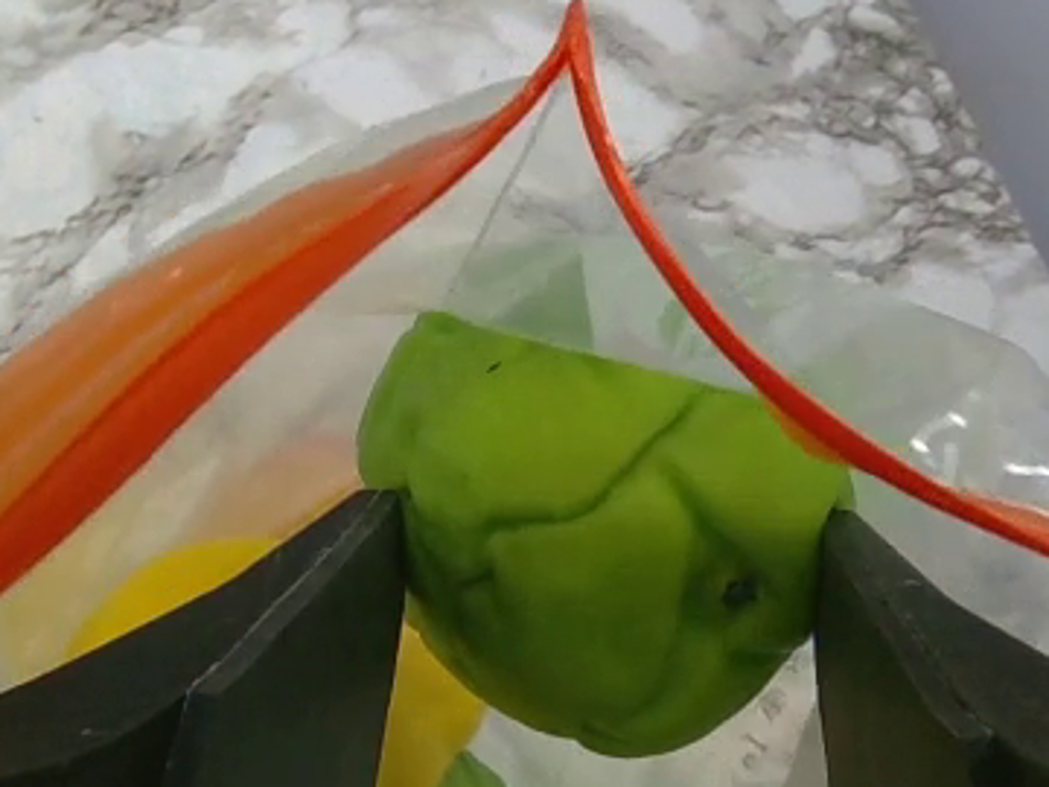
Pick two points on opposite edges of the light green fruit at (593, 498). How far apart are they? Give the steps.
True size ≈ 4.6 cm
Endpoints: (531, 724), (631, 364)
Size in the image = sqrt((631 - 531)^2 + (724 - 364)^2) = 374 px
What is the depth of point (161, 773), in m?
0.076
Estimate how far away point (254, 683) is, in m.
0.093
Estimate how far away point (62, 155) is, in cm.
35.7
